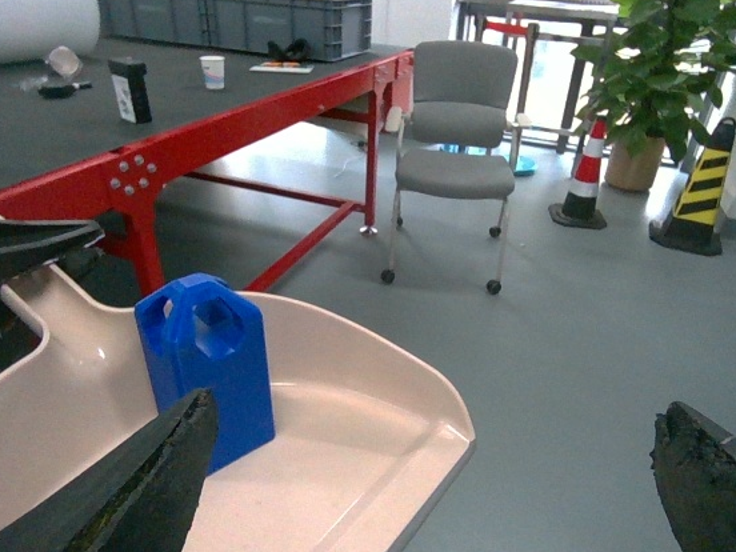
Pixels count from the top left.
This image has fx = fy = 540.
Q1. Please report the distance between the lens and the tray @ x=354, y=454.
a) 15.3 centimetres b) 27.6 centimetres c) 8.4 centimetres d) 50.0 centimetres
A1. b

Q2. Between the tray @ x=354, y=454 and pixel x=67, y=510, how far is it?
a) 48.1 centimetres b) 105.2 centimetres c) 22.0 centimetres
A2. c

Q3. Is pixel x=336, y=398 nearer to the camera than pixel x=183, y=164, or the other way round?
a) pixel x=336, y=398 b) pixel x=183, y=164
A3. a

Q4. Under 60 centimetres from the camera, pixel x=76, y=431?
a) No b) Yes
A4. b

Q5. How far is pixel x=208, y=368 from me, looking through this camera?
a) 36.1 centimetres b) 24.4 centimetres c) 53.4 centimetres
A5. b

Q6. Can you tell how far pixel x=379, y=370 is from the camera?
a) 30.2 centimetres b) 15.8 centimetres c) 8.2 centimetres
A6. a

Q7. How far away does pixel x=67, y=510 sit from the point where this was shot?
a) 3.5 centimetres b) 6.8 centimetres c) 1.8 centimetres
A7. b

